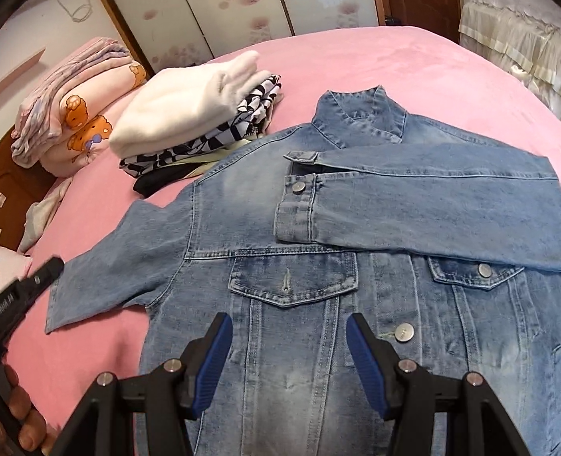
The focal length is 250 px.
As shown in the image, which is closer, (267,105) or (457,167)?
(457,167)

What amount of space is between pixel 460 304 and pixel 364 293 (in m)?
0.09

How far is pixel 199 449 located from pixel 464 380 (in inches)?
9.10

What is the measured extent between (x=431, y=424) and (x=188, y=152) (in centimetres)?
45.4

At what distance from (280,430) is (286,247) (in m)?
0.18

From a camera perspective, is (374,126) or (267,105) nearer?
(374,126)

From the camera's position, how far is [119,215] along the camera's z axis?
42.9 centimetres

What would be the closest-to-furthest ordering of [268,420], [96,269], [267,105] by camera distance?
[268,420], [96,269], [267,105]

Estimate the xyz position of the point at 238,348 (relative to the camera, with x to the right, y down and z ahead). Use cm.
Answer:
(-4.0, 11.1, 20.5)

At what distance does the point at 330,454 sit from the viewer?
12.6 centimetres

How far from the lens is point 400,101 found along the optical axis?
0.38 metres

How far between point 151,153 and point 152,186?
0.07m

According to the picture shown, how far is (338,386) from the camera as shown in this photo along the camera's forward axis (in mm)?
162

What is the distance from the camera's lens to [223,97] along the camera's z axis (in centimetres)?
33.2

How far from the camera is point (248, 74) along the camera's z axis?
0.41m

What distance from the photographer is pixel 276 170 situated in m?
0.33

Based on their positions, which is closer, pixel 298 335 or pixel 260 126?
pixel 298 335

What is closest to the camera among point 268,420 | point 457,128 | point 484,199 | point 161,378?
point 161,378

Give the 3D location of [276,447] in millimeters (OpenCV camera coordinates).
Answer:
(-5, 179, 141)

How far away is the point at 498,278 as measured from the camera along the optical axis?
0.17m

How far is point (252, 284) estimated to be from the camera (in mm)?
237

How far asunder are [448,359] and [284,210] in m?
0.22

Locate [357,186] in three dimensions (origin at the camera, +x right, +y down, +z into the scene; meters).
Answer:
(0.090, -0.051, 0.277)
